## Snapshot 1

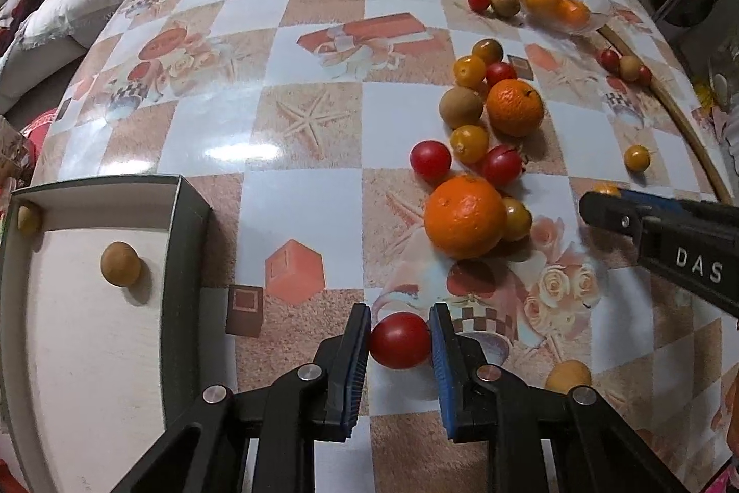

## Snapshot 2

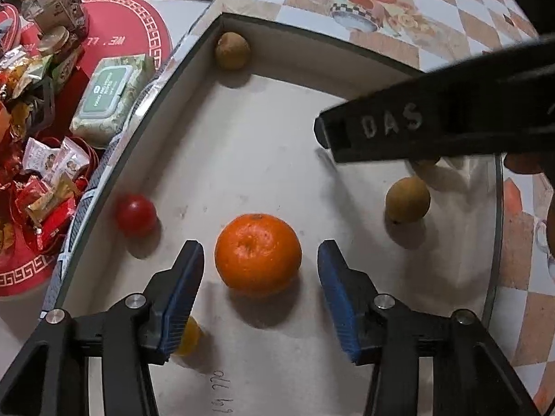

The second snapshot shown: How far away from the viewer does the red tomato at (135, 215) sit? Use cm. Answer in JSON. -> {"estimate_cm": 13.4}
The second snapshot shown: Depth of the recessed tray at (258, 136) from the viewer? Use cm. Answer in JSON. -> {"estimate_cm": 17.1}
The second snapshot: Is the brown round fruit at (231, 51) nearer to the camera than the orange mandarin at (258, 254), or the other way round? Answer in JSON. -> {"estimate": "orange mandarin"}
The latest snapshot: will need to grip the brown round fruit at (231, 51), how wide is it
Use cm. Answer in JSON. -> {"estimate_cm": 2.5}
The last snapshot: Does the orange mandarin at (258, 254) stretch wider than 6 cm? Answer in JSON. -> {"estimate": false}
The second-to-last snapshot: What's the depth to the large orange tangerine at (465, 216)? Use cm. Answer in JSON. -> {"estimate_cm": 13.0}
